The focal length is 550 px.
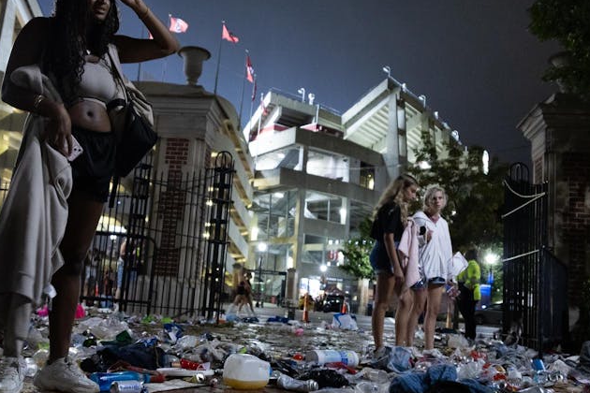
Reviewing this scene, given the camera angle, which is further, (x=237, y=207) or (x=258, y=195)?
(x=258, y=195)

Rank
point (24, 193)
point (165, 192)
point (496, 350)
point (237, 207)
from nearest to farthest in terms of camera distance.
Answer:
point (24, 193) → point (496, 350) → point (165, 192) → point (237, 207)

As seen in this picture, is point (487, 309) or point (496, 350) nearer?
point (496, 350)

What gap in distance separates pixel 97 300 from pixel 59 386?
8.86m

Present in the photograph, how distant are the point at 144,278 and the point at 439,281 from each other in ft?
24.8

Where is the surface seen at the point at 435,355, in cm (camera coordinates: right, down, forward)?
(152, 173, 612)

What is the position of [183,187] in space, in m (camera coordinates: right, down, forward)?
(-2.58, -0.20, 12.45)

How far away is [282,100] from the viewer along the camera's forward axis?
5915 cm

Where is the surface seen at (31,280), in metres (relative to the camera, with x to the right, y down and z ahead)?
(-1.13, 0.36, 2.26)

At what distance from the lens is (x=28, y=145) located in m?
2.48

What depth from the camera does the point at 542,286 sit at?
26.2ft

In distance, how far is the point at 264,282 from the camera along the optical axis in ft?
150

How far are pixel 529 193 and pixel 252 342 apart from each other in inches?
213

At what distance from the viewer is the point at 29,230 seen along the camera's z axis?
2.30m

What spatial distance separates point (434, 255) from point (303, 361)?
2.10m

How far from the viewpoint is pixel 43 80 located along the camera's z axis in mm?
2600

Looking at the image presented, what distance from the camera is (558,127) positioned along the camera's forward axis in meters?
10.8

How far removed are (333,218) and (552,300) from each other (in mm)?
40142

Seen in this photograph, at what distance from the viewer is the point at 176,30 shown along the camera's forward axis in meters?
26.7

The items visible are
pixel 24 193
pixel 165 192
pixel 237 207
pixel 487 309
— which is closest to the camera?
pixel 24 193

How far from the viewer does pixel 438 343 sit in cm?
974

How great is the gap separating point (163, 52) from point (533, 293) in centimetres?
698

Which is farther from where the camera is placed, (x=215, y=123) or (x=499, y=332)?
(x=215, y=123)
